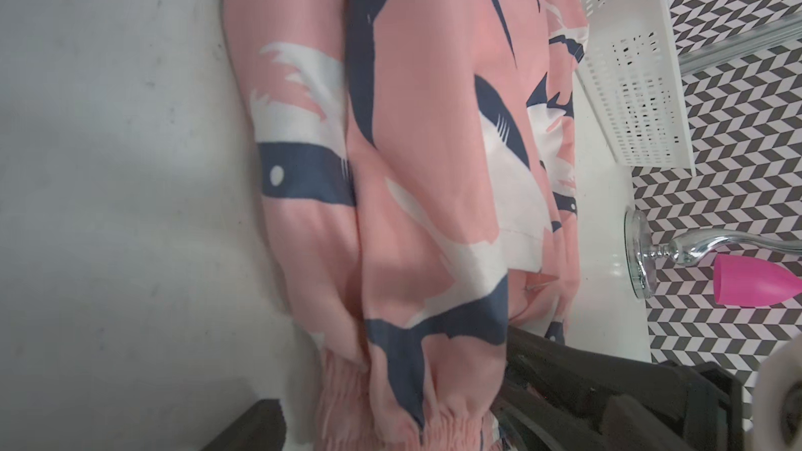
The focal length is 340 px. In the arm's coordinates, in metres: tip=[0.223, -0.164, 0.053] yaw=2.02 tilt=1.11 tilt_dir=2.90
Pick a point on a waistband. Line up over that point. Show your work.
Waistband: at (350, 420)
Where the gripper would land: (399, 395)
Error right in the image ≈ -0.001 m
Error up in the image ≈ -0.009 m
Image right, in the arm's axes = (cos(yaw), sin(yaw)) = (cos(2.02), sin(2.02)) = (-0.434, 0.901)
Image up, in the arm's axes = (-sin(yaw), cos(yaw)) = (-0.901, -0.434)
Move = error right * image right + error up * image up = -0.001 * (-0.434, 0.901) + (-0.009) * (-0.901, -0.434) = (0.009, 0.003) m
Goal = tip + move = (0.223, -0.164) + (0.009, 0.003) = (0.232, -0.161) m
Length of the move = sqrt(0.009^2 + 0.003^2) = 0.009 m
Lined up to begin with (within 0.02 m)? 0.009 < 0.02, so yes
